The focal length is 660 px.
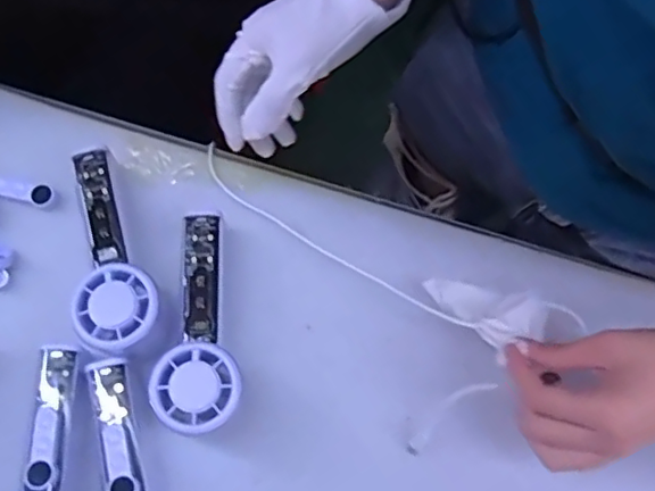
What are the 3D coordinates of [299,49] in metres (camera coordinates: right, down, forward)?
(-0.017, -0.117, 0.395)

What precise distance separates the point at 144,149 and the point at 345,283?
0.623 ft

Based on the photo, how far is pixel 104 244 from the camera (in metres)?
0.452

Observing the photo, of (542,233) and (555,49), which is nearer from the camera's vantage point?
(555,49)

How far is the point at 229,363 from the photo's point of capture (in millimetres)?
418

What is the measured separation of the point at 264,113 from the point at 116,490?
0.254 meters

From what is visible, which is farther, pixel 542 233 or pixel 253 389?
pixel 542 233

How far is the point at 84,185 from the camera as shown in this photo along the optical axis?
18.24 inches

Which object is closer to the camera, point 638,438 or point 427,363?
point 638,438

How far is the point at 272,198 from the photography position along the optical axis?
0.503 metres

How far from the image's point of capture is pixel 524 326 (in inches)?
17.06

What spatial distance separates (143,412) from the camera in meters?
0.456

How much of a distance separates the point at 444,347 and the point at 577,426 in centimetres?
10.6

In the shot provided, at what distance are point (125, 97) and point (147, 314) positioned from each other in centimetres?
44.7

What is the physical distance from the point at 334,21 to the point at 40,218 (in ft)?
0.879

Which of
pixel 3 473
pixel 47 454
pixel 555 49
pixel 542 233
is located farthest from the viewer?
pixel 542 233

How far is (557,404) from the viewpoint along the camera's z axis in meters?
0.390

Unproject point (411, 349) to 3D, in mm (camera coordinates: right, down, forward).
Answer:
(59, 74, 473)

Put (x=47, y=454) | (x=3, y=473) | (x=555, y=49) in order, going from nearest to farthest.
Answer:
(x=555, y=49)
(x=47, y=454)
(x=3, y=473)

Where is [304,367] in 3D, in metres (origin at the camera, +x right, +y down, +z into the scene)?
(-0.017, 0.089, 0.480)

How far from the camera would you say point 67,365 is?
1.419ft

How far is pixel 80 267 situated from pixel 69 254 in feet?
0.042

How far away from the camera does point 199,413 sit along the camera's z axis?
407 millimetres
